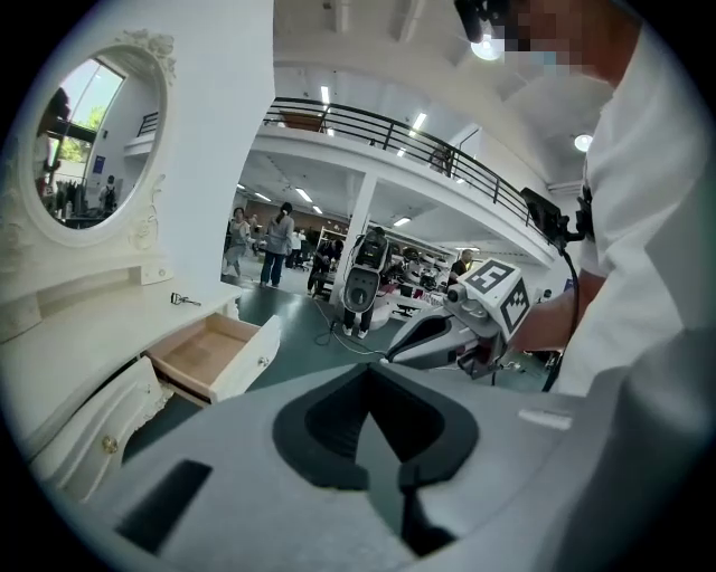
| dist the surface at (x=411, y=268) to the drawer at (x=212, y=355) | 3.46m. |
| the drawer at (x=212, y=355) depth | 0.43m. |
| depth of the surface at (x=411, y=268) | 3.47m. |
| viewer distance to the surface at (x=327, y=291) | 3.69m. |
